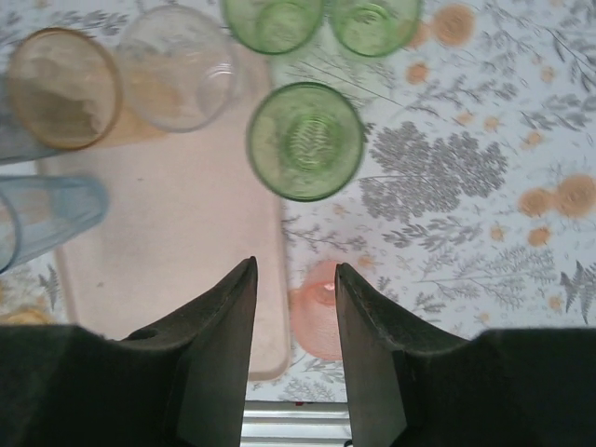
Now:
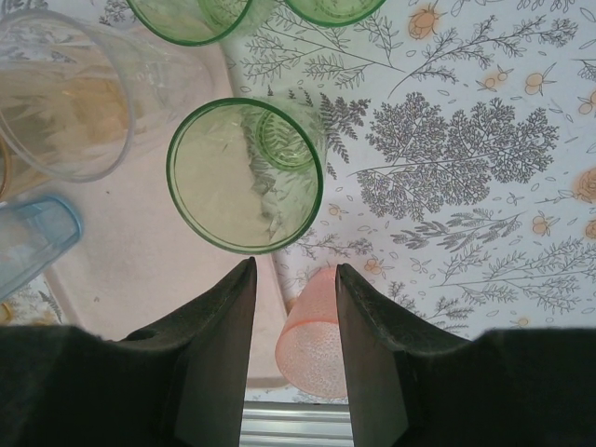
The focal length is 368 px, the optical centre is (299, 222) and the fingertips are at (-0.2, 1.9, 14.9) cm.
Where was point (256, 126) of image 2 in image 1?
[284, 134]
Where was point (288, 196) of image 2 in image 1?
[304, 191]
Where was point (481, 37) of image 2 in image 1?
[456, 88]
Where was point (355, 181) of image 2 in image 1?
[357, 186]
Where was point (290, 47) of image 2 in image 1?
[318, 77]
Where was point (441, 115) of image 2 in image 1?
[426, 140]
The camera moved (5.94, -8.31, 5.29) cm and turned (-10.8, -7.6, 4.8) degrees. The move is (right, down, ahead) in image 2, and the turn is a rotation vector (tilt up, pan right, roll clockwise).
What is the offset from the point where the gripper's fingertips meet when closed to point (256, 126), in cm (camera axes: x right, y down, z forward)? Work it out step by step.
Match in image 1: (284, 134)
Lens distortion: small
Without the rotation = (284, 134) rotated by (10.8, 7.6, -4.8) degrees = (323, 56)
Parallax in y = 56 − 126 = -70 px
Pixels from centre = 56 − 222 = -166 px
Depth = (focal length × move down − pixels from centre × move ahead) ÷ parallax = (368 × (-8.31) − (-166) × 5.29) ÷ (-70) = (-3058.08 − (-878.14)) ÷ (-70) = -2179.94 ÷ (-70) = 31.1 cm
Right of the camera = (x − centre x) × depth ÷ focal length = (256 − 299) × 31.1 ÷ 368 = -3.6 cm
Down from the camera = (y − centre y) × depth ÷ focal length = (126 − 222) × 31.1 ÷ 368 = -8.1 cm
From the fingertips = (right, down, depth) − fingertips = (-3.6, -8.1, 31.1) − (-0.2, 1.9, 14.9) = (-3.4, -10.0, 16.2) cm
Between the fingers? no
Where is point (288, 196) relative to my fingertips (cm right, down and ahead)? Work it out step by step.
Match in image 1: (304, 191)
Lens distortion: small
Without the rotation = (304, 191) rotated by (10.8, 7.6, -4.8) degrees = (349, 116)
Parallax in y = 116 − 196 = -80 px
Pixels from centre = 116 − 222 = -106 px
Depth = (focal length × move down − pixels from centre × move ahead) ÷ parallax = (368 × (-8.31) − (-106) × 5.29) ÷ (-80) = (-3058.08 − (-560.74)) ÷ (-80) = -2497.34 ÷ (-80) = 31.2 cm
Right of the camera = (x − centre x) × depth ÷ focal length = (288 − 299) × 31.2 ÷ 368 = -0.9 cm
Down from the camera = (y − centre y) × depth ÷ focal length = (196 − 222) × 31.2 ÷ 368 = -2.2 cm
From the fingertips = (right, down, depth) − fingertips = (-0.9, -2.2, 31.2) − (-0.2, 1.9, 14.9) = (-0.7, -4.1, 16.3) cm
Between the fingers? no
